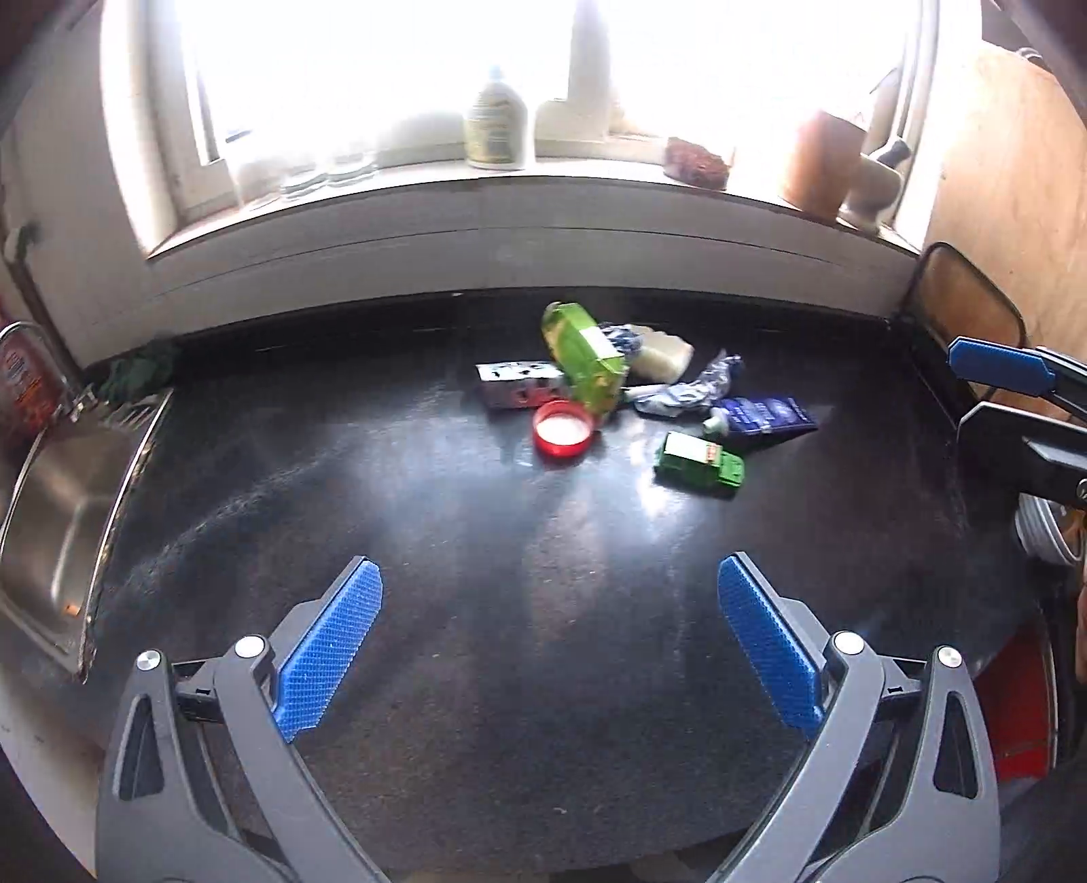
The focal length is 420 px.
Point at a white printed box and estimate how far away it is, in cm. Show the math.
Pixel: (520, 384)
Opposite edges: (478, 388), (565, 381)
Size in pixels = √((565 - 478)² + (388 - 381)²) = 87 px
True size ≈ 8.0 cm
Depth = focal length · true size / size in pixels = 420 · 8.0 / 87 = 38.6 cm
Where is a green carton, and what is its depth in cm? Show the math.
Pixel: (583, 356)
Opposite edges: (563, 374), (607, 336)
Size in pixels = √((607 - 563)² + (374 - 336)²) = 58 px
True size ≈ 5.3 cm
Depth = focal length · true size / size in pixels = 420 · 5.3 / 58 = 38.4 cm
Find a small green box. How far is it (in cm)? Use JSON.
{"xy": [699, 464], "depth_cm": 32.8}
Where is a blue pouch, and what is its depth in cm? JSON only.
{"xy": [767, 416], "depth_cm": 37.4}
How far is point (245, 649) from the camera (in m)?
0.06
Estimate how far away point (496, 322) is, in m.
0.47
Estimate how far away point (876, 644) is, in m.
0.24
